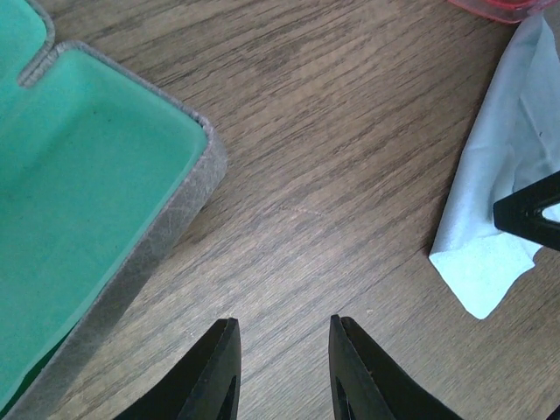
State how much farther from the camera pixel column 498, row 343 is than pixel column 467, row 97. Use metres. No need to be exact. Approximately 0.03m
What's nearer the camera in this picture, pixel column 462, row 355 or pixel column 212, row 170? Pixel column 212, row 170
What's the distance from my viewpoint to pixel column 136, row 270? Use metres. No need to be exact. Approximately 0.09m
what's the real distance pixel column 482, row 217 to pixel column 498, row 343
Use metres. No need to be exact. Approximately 0.09m
